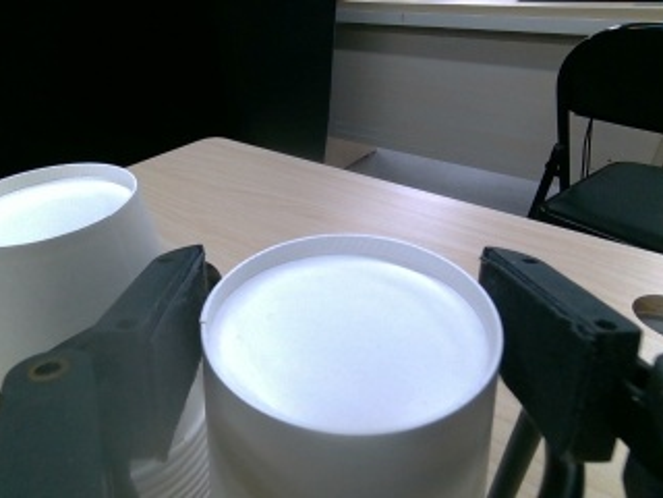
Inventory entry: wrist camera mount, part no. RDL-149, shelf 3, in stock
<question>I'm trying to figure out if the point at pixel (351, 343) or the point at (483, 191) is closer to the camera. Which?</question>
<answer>Going with the point at pixel (351, 343).</answer>
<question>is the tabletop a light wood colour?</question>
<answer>Yes, light wood</answer>
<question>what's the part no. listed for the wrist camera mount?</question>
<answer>The part number listed is RDL-149.</answer>
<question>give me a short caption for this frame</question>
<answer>Gripper jaws around an upturned white cup</answer>
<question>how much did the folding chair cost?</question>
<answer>Can't tell from the photo</answer>
